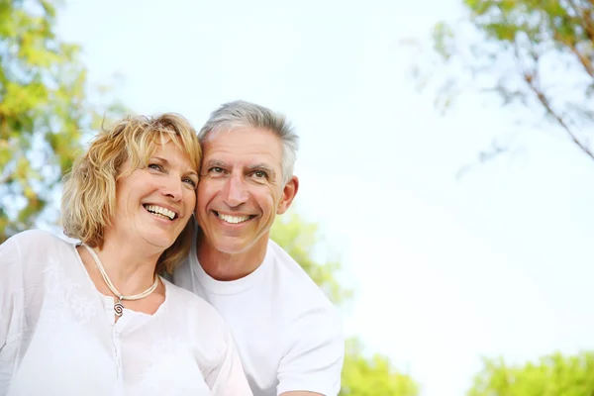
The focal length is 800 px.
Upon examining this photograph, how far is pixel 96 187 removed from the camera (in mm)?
2516

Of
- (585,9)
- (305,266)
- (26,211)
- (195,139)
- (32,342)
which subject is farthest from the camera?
(305,266)

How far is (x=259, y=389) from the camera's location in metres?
2.96

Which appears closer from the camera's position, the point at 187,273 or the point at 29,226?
the point at 187,273

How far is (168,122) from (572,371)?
9759 millimetres

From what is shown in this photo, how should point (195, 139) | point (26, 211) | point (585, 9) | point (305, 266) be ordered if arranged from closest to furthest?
point (195, 139) < point (585, 9) < point (26, 211) < point (305, 266)

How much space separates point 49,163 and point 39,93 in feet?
2.38

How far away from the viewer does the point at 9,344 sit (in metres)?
2.24

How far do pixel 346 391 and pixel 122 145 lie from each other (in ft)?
46.2

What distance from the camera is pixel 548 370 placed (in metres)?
11.5

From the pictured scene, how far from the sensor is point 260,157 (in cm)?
288

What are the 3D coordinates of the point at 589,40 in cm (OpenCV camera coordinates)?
(243, -131, 668)

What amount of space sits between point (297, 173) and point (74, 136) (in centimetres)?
558

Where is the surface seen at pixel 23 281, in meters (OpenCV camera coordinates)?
(-0.79, 0.24, 2.31)

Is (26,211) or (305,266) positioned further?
(305,266)

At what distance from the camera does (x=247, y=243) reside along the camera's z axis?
2.86 metres

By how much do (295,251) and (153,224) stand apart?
13.1 m

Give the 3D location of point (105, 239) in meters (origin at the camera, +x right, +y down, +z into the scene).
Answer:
(-0.61, 0.13, 2.54)

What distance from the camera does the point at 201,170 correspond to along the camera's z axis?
275cm

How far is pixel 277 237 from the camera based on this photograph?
51.7ft

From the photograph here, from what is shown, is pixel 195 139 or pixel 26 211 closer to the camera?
pixel 195 139

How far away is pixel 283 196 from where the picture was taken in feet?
10.3

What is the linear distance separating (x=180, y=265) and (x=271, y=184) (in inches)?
18.1
